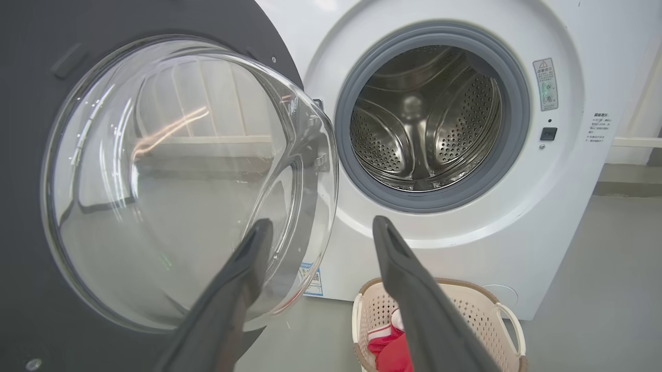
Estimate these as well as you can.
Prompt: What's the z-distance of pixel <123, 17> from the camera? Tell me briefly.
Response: Somewhere near 16.9 centimetres.

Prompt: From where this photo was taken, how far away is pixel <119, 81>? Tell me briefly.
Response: Around 17.3 centimetres.

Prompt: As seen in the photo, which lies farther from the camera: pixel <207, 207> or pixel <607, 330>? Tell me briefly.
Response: Pixel <607, 330> is deeper.

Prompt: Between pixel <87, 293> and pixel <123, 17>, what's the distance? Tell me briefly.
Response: Roughly 19.8 centimetres in a straight line.

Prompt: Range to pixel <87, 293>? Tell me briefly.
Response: Roughly 16.8 centimetres from the viewpoint.

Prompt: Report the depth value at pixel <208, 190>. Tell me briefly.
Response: Depth: 24.0 centimetres.

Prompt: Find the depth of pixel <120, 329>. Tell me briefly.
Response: I'd say 18.9 centimetres.

